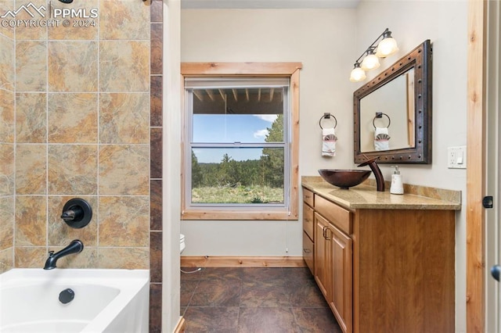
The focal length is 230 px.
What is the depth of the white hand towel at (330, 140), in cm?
252.1
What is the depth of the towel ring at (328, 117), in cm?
260.0
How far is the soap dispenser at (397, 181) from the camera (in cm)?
166.7
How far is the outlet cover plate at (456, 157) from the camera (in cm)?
127.1
